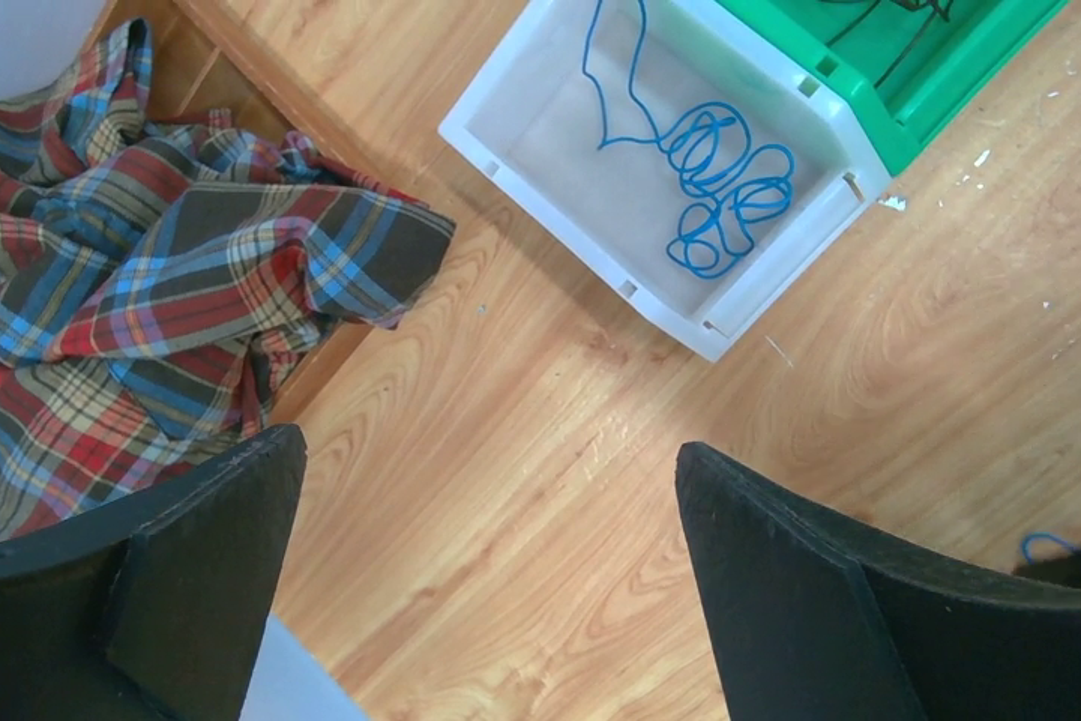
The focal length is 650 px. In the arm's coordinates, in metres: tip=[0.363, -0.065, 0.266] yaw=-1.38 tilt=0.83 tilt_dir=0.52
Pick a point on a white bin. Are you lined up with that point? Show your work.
White bin: pixel (604, 199)
Spot straight below the gripper: (633, 362)
Offset right in the picture ≈ -0.020 m
Offset up in the picture ≈ 0.095 m
Picture right, in the arm's axes = (cos(yaw), sin(yaw)) = (cos(-1.38), sin(-1.38)) = (0.190, -0.982)
Picture up, in the arm's axes = (-sin(yaw), cos(yaw)) = (0.982, 0.190)
Move = offset right * picture right + offset up * picture up = -0.020 * (0.190, -0.982) + 0.095 * (0.982, 0.190) = (0.089, 0.038) m
Goal = tip + move = (0.363, -0.065) + (0.089, 0.038) = (0.452, -0.027) m
Length of the move = sqrt(0.089^2 + 0.038^2) = 0.097 m
Lined up (within 0.02 m)? 0.097 >= 0.02, so no
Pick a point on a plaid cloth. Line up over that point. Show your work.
Plaid cloth: pixel (158, 251)
Spot straight below the gripper: (633, 362)
Offset right in the picture ≈ -0.212 m
Offset up in the picture ≈ 0.055 m
Picture right, in the arm's axes = (cos(yaw), sin(yaw)) = (cos(-1.38), sin(-1.38)) = (0.190, -0.982)
Picture up, in the arm's axes = (-sin(yaw), cos(yaw)) = (0.982, 0.190)
Move = offset right * picture right + offset up * picture up = -0.212 * (0.190, -0.982) + 0.055 * (0.982, 0.190) = (0.014, 0.219) m
Goal = tip + move = (0.363, -0.065) + (0.014, 0.219) = (0.377, 0.154) m
Length of the move = sqrt(0.014^2 + 0.219^2) = 0.219 m
Already lined up (within 0.02 m)? 0.219 >= 0.02, so no
